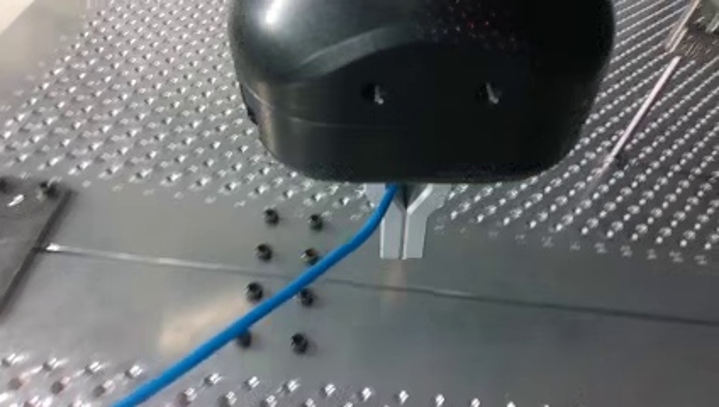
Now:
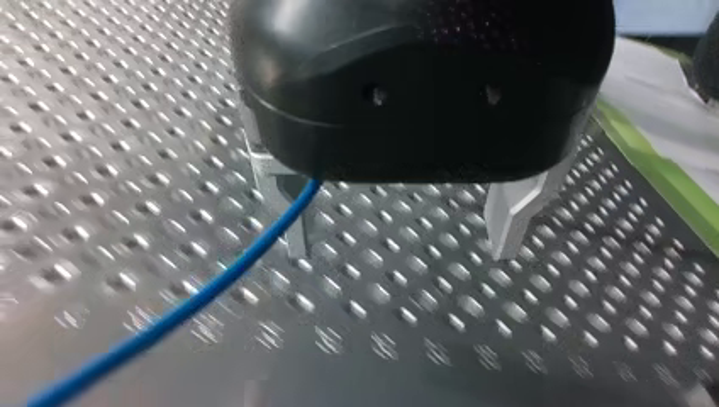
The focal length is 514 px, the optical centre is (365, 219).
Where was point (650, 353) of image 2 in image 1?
out of view
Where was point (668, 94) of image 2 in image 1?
out of view
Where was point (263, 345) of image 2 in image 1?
[653, 259]
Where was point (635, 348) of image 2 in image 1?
out of view
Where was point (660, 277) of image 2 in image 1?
out of view
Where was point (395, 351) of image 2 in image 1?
[709, 263]
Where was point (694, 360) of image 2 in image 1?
out of view
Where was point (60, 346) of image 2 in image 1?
[580, 258]
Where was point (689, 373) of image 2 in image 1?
out of view
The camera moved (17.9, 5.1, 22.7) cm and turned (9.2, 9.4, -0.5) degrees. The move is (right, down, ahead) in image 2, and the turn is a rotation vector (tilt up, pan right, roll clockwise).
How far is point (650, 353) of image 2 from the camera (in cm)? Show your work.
In image 1: out of view, so can't triangulate
Depth ≈ 21.8 cm
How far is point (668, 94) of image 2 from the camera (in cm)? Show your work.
In image 1: out of view, so can't triangulate
Depth ≈ 59.1 cm
